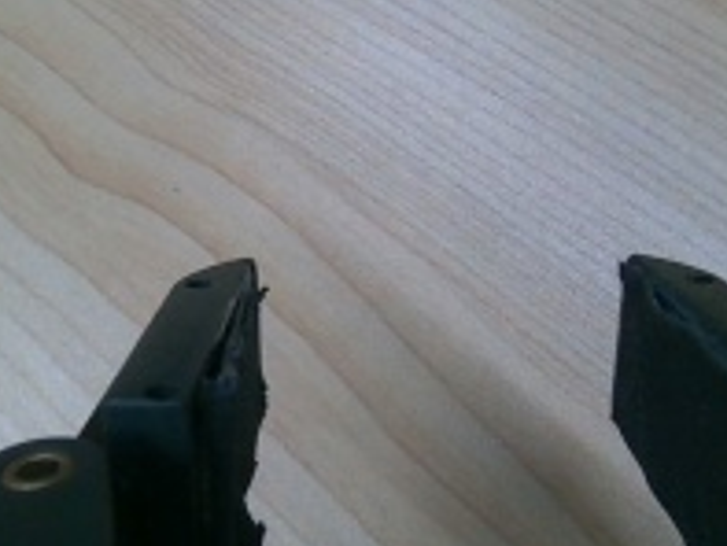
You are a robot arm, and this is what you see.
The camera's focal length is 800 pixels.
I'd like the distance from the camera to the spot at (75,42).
0.180 m
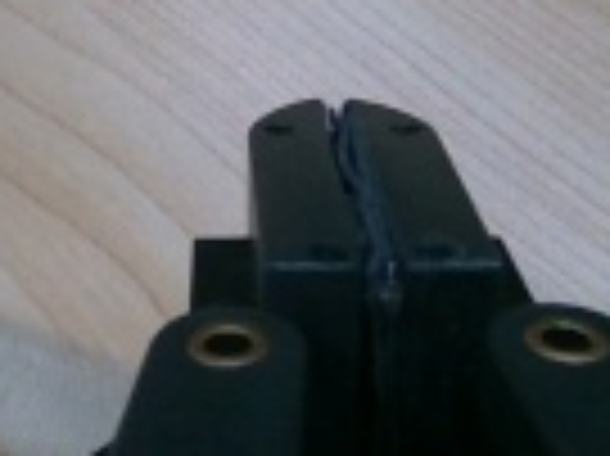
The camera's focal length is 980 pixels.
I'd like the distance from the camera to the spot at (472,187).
0.187 m
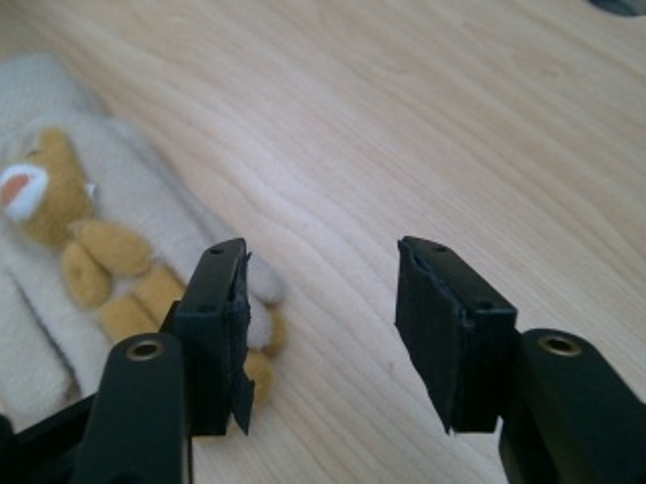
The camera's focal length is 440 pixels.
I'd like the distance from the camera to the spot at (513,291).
0.208 m
